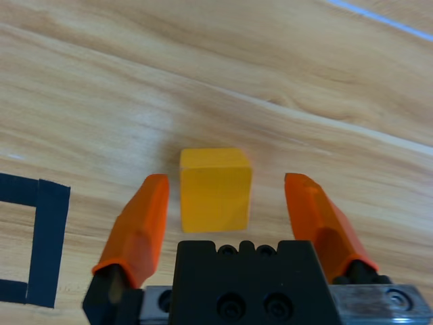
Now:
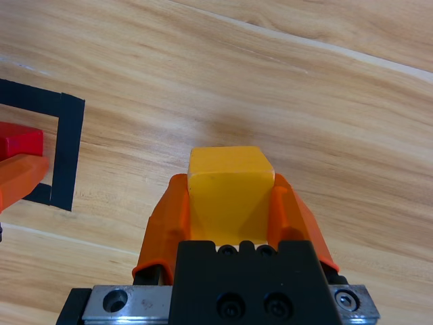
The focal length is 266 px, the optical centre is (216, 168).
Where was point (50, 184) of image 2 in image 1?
[26, 281]
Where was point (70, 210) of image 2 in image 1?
[52, 307]
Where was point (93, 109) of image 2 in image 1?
[81, 197]
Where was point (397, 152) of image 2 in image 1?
[413, 229]
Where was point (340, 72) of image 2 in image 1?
[364, 153]
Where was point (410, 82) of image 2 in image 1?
[431, 162]
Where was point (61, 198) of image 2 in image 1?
[40, 295]
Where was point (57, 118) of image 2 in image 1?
[34, 208]
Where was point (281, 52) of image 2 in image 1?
[304, 133]
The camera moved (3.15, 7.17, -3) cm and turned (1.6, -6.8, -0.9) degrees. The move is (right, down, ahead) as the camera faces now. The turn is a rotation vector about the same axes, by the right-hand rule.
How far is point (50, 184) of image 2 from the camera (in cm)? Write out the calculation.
Match in image 1: (26, 281)
Lens distortion: small
Without the rotation = (26, 281) rotated by (-1.6, 6.8, 0.9) degrees = (67, 279)
Disparity in y = 279 - 184 = 95 px
Pixels from centre = 279 - 168 = 111 px
Depth = (focal length * move down - pixels from centre * move ahead) / disparity = (266 * 7.17 - 111 * (-3)) / 95 = (1907.22 - (-333)) / 95 = 2240.22 / 95 = 23.6 cm
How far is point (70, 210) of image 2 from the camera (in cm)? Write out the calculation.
Match in image 1: (52, 307)
Lens distortion: small
Without the rotation = (52, 307) rotated by (-1.6, 6.8, 0.9) degrees = (89, 305)
Disparity in y = 305 - 210 = 95 px
Pixels from centre = 305 - 168 = 137 px
Depth = (focal length * move down - pixels from centre * move ahead) / disparity = (266 * 7.17 - 137 * (-3)) / 95 = (1907.22 - (-411)) / 95 = 2318.22 / 95 = 24.4 cm
